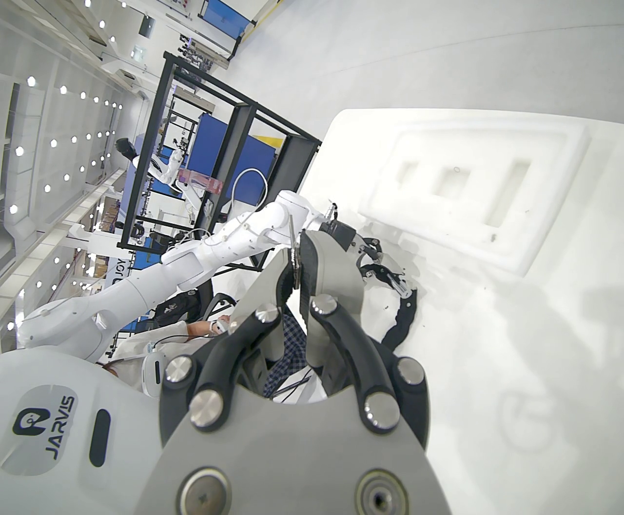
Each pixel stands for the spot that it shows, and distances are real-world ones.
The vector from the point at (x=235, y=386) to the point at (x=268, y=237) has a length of 41 centimeters.
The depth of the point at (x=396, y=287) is 41 centimeters.
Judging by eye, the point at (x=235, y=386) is 6 centimeters from the camera.
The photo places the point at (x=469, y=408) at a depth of 31 centimeters.
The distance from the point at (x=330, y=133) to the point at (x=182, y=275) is 59 centimeters.
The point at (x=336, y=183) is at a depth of 66 centimeters.
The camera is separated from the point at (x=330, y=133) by 73 centimeters.
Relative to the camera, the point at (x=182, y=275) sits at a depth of 52 centimeters.
